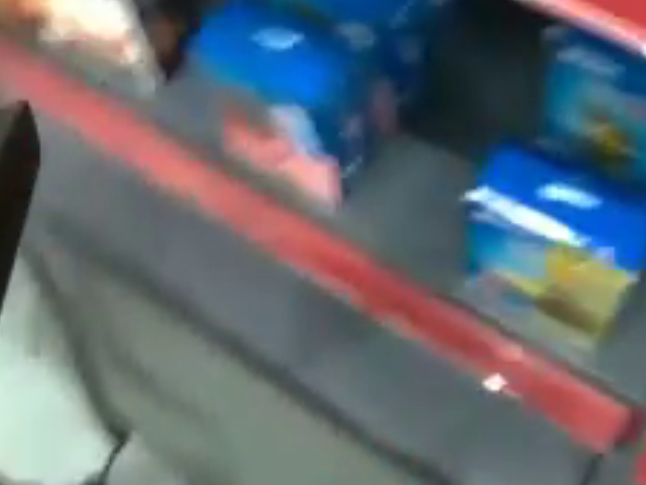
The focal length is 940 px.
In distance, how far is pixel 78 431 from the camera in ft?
4.124

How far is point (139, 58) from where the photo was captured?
672 millimetres

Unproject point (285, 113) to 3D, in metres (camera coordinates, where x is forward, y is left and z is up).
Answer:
(0.539, 0.023, 0.075)

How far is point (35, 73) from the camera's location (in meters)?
0.730

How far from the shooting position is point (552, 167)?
46.7 cm

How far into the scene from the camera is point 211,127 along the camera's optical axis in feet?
2.187

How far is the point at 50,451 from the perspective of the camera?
125.8 centimetres

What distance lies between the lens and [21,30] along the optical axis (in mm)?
740

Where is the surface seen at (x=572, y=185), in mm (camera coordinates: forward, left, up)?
(458, -121, 28)

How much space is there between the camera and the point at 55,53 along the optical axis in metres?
0.722

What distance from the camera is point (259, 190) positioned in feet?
2.097
